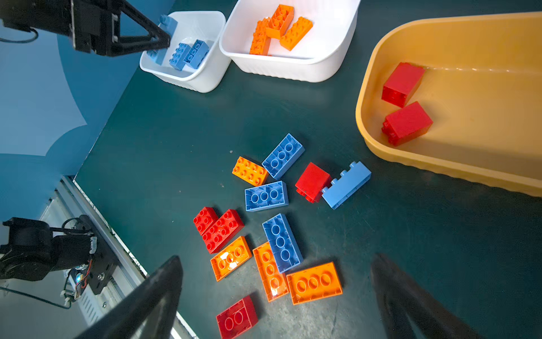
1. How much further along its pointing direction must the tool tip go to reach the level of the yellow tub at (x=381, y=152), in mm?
approx. 149mm
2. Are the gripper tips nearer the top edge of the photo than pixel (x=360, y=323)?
yes
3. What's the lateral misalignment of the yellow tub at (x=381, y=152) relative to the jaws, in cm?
right by 13.3cm
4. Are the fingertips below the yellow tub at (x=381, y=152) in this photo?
yes
